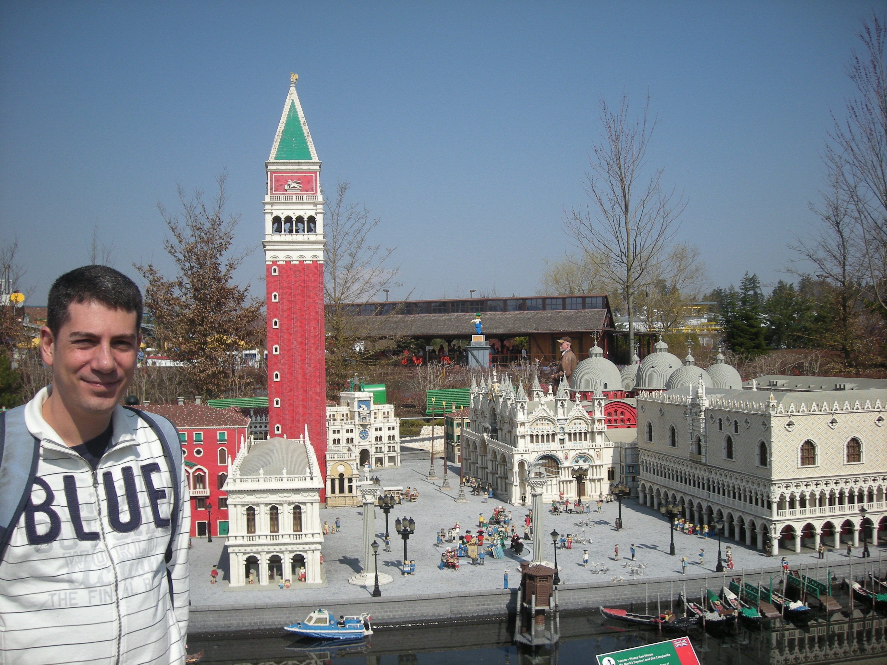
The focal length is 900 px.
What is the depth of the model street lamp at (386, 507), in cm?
652.2
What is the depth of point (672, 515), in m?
5.502
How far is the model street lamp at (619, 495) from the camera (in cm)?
684.9
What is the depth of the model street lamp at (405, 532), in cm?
525.0
